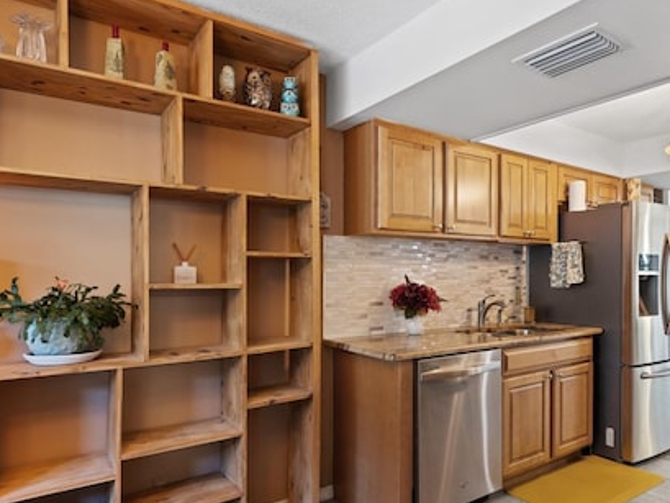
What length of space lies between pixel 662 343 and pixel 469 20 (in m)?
2.83

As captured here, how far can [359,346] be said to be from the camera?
264cm

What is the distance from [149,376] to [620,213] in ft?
10.6

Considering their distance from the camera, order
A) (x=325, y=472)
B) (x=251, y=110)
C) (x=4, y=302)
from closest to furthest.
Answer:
1. (x=4, y=302)
2. (x=251, y=110)
3. (x=325, y=472)

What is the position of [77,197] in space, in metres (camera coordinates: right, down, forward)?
(-1.12, -0.23, 2.26)

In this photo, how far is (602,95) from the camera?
2.31 meters

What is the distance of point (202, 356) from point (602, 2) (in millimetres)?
2088

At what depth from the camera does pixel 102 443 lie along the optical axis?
2229 millimetres

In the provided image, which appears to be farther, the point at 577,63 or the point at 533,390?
the point at 533,390

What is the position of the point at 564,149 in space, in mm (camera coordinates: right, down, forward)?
(1984, -874, 3889)

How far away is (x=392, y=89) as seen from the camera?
96.2 inches

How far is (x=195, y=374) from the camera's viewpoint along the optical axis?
245 cm

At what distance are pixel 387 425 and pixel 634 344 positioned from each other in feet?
6.69

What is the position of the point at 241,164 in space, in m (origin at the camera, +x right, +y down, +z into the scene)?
(-0.49, -0.46, 2.65)

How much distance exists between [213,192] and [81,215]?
590mm

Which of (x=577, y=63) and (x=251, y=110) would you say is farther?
(x=251, y=110)

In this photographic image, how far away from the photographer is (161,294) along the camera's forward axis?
94.8 inches

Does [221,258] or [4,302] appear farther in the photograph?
[221,258]

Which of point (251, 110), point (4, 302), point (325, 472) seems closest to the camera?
point (4, 302)

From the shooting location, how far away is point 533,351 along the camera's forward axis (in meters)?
2.89

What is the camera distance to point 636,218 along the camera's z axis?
3185mm

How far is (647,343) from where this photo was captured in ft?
10.4

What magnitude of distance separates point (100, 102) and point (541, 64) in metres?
1.98
